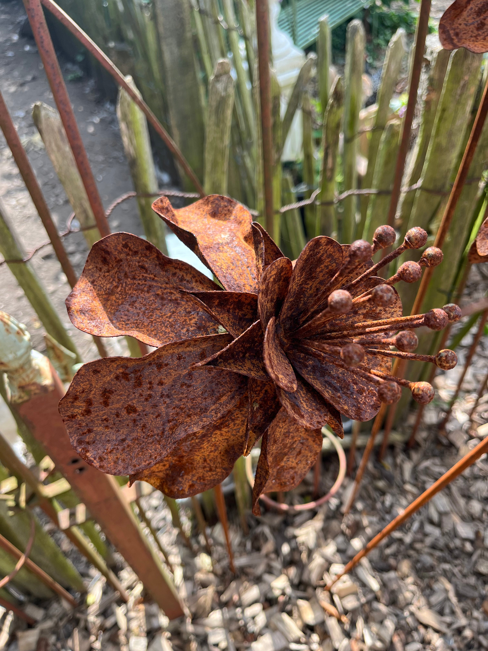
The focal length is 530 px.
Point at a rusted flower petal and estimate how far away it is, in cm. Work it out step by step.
Pixel: (146, 403)
Endpoints: (69, 436), (236, 374)
Apparent size = sqrt((236 - 69)^2 + (436 - 374)^2) = 178 px
Physical size ≈ 9.2 cm
Distance from the camera = focal length * physical size / apparent size = 530 * 9.2 / 178 = 27.4 cm
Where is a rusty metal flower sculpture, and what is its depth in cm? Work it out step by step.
Pixel: (238, 348)
Endpoints: (62, 400), (456, 306)
Apparent size = sqrt((456 - 62)^2 + (400 - 306)^2) = 405 px
Physical size ≈ 21.6 cm
Distance from the camera = focal length * physical size / apparent size = 530 * 21.6 / 405 = 28.3 cm
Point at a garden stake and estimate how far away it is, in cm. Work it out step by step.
Pixel: (224, 522)
Endpoints: (217, 483), (234, 573)
Apparent size = sqrt((234 - 217)^2 + (573 - 483)^2) = 92 px
Physical size ≈ 8.8 cm
Distance from the camera = focal length * physical size / apparent size = 530 * 8.8 / 92 = 50.7 cm
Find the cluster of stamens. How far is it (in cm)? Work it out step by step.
Pixel: (371, 331)
Endpoints: (380, 400), (383, 226)
Apparent size = sqrt((383 - 380)^2 + (400 - 226)^2) = 174 px
Physical size ≈ 8.7 cm
Distance from the camera = focal length * physical size / apparent size = 530 * 8.7 / 174 = 26.5 cm
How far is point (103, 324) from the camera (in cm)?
27.7
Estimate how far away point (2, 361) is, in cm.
35.6
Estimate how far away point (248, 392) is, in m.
0.286
